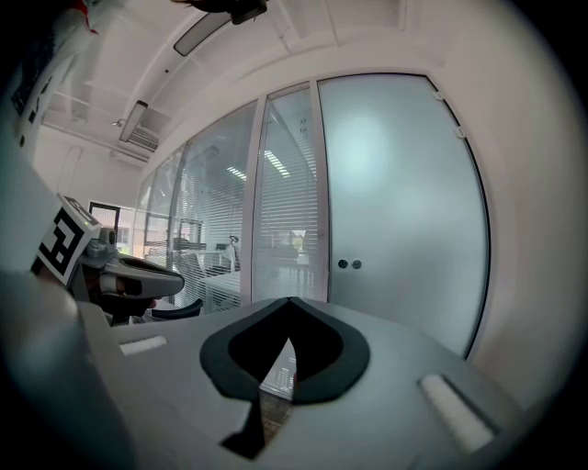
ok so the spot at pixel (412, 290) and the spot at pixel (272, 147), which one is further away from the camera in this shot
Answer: The spot at pixel (272, 147)
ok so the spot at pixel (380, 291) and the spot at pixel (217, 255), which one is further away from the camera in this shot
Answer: The spot at pixel (217, 255)
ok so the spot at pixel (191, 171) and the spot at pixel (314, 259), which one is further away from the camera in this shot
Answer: The spot at pixel (191, 171)
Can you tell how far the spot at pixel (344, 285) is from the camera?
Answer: 570 millimeters
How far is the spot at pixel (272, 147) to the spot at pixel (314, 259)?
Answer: 692 millimeters
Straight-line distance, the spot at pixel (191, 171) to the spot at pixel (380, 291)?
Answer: 1681 millimeters
